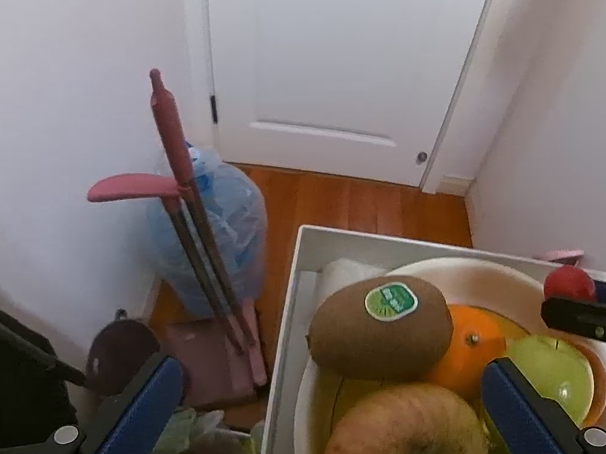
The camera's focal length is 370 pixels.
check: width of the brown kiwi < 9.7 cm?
Yes.
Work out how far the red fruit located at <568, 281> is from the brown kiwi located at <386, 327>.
Measured point to point, the red fruit located at <568, 281> and the brown kiwi located at <386, 327> are 11.1 cm apart.
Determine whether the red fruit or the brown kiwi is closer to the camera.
From the camera's viewpoint, the closer of the red fruit and the brown kiwi is the brown kiwi.
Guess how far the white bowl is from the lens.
Seen from the camera, the white bowl lies at a depth of 21.5 cm.
